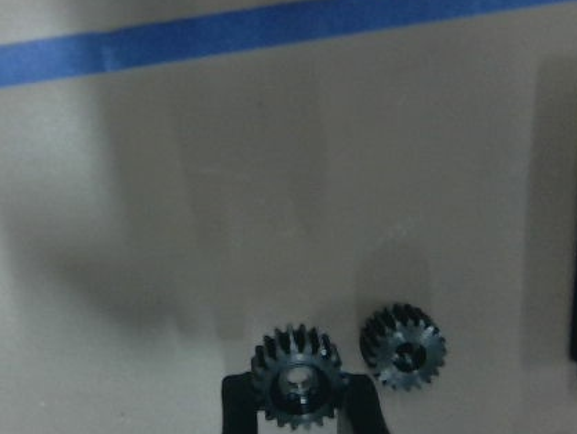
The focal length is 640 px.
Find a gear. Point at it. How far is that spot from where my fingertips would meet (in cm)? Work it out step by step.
Where the fingertips would meet: pixel (296, 414), depth ~ 16.0 cm
Gear: pixel (401, 342), depth ~ 17.0 cm
Forward = object depth - fingertip depth = 17.0 - 16.0 = 1.0 cm
Right of the fingertips ~ 2.9 cm
Down from the fingertips ~ -1.6 cm
Straight-line distance = sqrt(forward**2 + right**2 + down**2) = sqrt(1.0**2 + 2.9**2 + (-1.6)**2) = 3.5 cm
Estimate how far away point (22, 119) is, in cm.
15.7
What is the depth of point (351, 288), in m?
0.177
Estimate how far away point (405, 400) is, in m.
0.187
